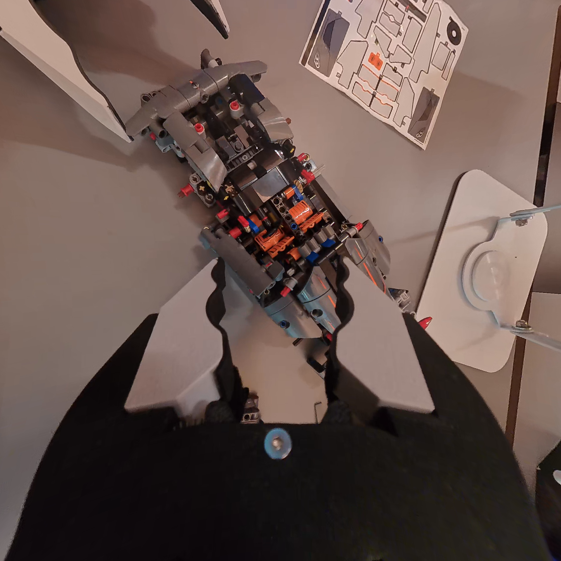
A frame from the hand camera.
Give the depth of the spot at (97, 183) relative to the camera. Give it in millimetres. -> Maybe 183 millimetres.
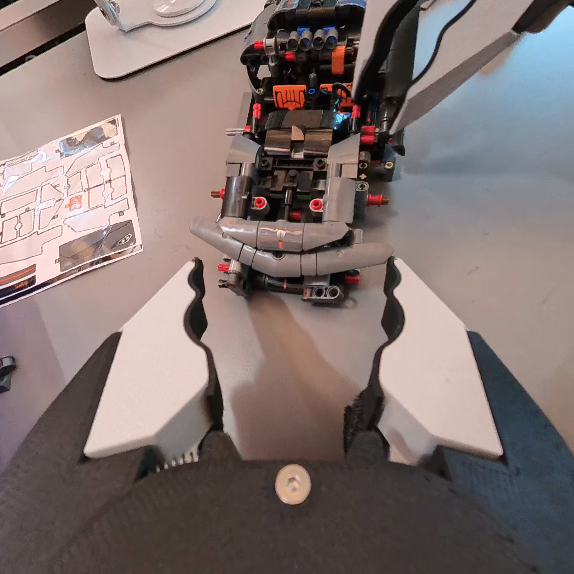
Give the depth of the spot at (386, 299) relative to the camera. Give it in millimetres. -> Maybe 164 millimetres.
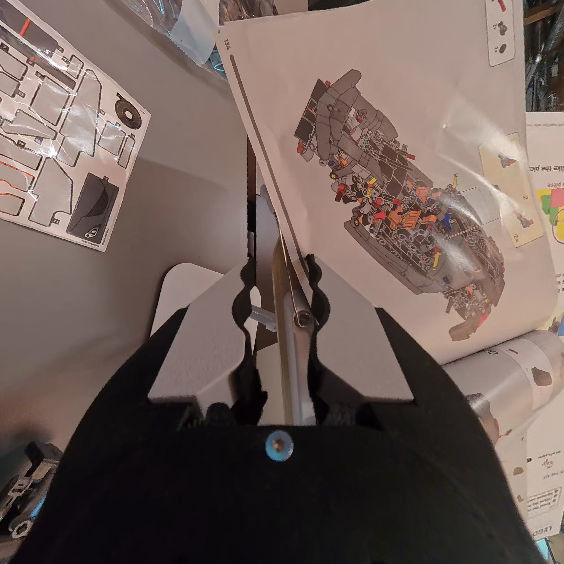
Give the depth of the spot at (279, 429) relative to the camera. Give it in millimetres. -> Maybe 52 millimetres.
